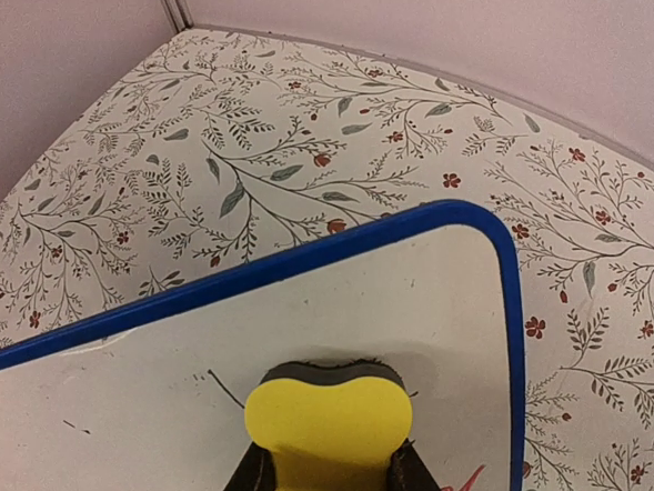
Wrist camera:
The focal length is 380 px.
distance the yellow eraser at [322, 419] to pixel [614, 308] (metres) ... 0.28
distance pixel [632, 188] to pixel [292, 103] (metres) ... 0.37
distance pixel [93, 290] to pixel [451, 416] (metres) ... 0.32
distance pixel [364, 434] to pixel [227, 126] (metres) ... 0.37
depth diff pixel [292, 103] - the yellow eraser at [322, 419] (metres) ... 0.31
depth excess of pixel [632, 188] over pixel [451, 416] (metres) ... 0.18
